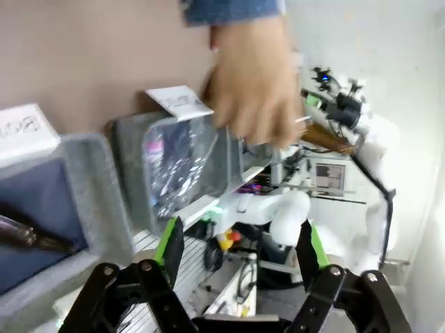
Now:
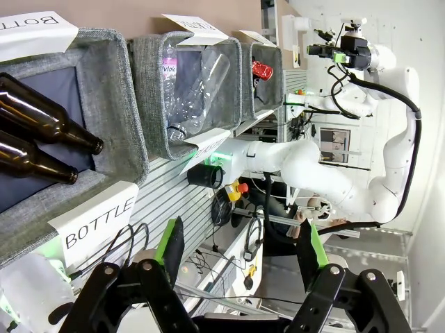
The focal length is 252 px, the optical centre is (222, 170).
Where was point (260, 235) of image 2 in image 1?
[253, 278]
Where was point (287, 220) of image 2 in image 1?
[280, 267]
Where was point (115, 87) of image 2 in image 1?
[102, 183]
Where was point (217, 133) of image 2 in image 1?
[205, 203]
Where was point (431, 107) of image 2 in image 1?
[427, 136]
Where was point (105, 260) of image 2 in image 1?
hidden
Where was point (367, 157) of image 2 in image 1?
[363, 189]
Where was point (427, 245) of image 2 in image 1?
[424, 273]
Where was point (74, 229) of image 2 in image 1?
hidden
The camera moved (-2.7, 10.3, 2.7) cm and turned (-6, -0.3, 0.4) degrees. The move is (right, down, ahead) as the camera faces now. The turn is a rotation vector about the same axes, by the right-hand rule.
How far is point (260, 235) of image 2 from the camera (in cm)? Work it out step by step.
Same point in image 1: (253, 278)
Lens distortion: too large to triangulate
Depth by eye ≈ 131.4 cm
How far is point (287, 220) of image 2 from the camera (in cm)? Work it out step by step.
Same point in image 1: (280, 267)
Lens distortion: too large to triangulate
Depth by eye ≈ 112.6 cm
